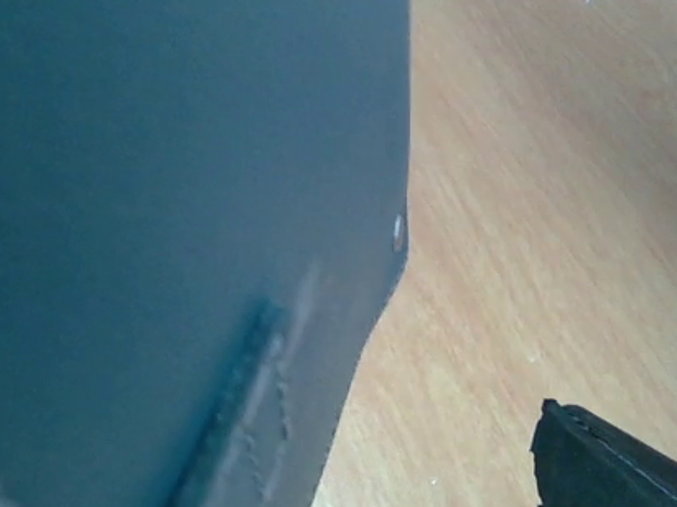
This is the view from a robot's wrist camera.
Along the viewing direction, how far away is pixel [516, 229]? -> roughly 18.5 inches
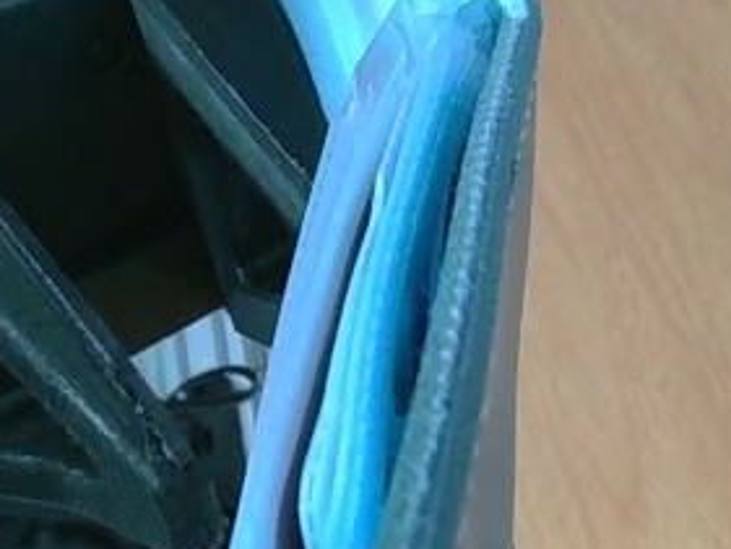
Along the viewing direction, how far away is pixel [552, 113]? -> roughly 22.0 inches
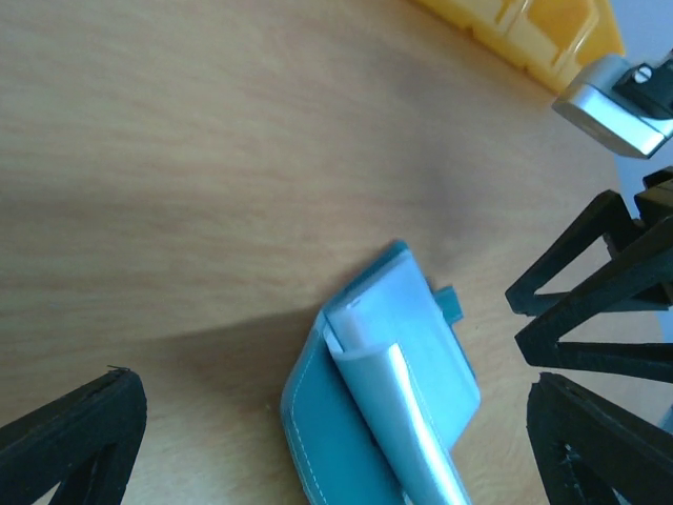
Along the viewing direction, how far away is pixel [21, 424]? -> roughly 2.6 inches
